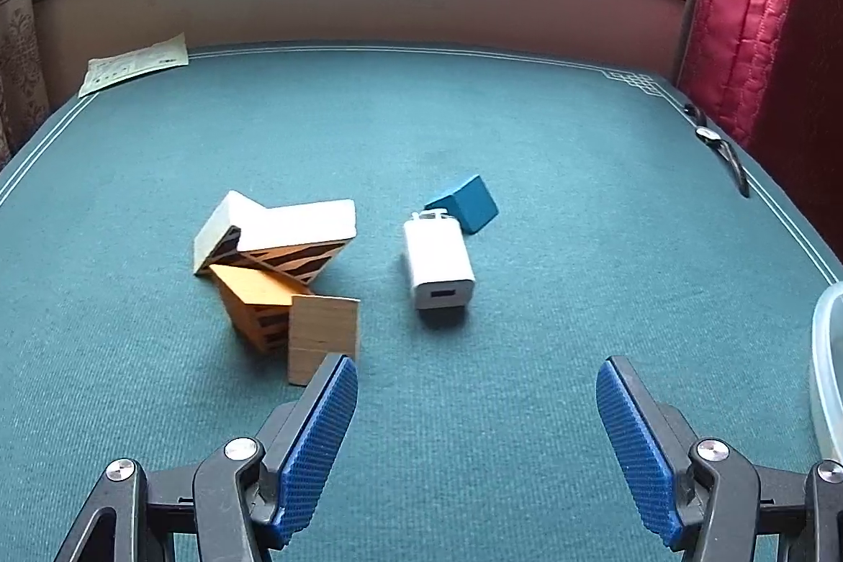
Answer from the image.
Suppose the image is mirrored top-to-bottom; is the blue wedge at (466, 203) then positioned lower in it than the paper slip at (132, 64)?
no
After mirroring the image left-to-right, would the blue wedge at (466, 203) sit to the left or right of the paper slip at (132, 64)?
left
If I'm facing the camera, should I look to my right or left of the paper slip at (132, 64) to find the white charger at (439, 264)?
left
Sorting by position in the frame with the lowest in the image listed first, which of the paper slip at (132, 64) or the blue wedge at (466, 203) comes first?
the blue wedge
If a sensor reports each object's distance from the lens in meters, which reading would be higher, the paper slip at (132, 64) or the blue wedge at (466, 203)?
the paper slip
